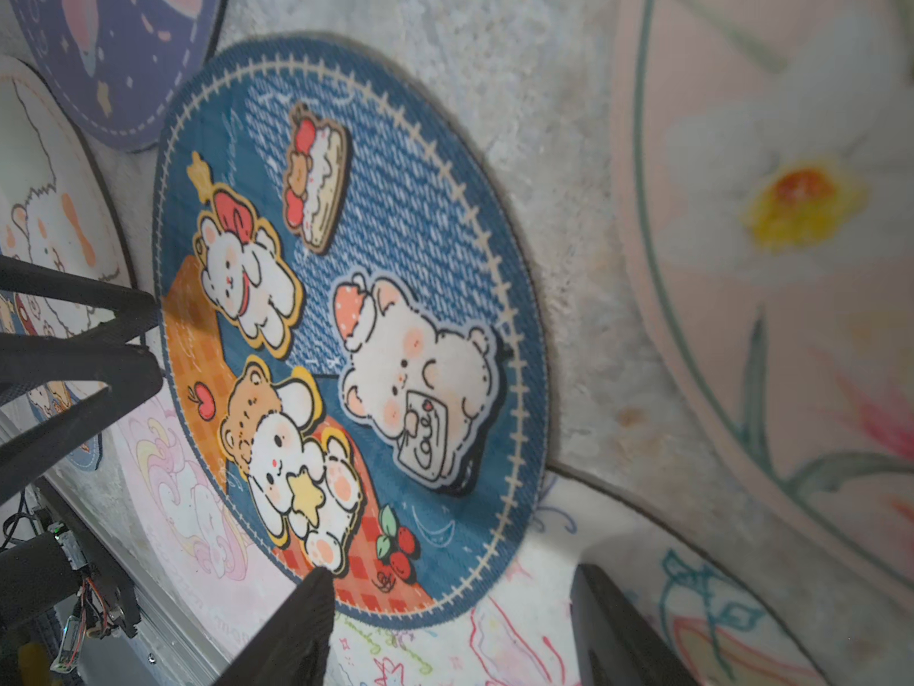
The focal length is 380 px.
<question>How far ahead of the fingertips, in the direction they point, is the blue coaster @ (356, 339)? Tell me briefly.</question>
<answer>Looks like 1.8 inches.</answer>
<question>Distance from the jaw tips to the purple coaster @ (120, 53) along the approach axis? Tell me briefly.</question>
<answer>Around 4.4 inches to go.</answer>
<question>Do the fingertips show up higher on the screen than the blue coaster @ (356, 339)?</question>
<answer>No.</answer>
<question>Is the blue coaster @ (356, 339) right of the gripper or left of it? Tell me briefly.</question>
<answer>Left, I think.</answer>
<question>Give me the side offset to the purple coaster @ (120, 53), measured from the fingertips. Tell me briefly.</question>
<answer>Roughly 5.0 inches left.</answer>
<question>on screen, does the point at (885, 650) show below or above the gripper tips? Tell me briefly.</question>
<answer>The point at (885, 650) appears below the gripper tips in the image.</answer>
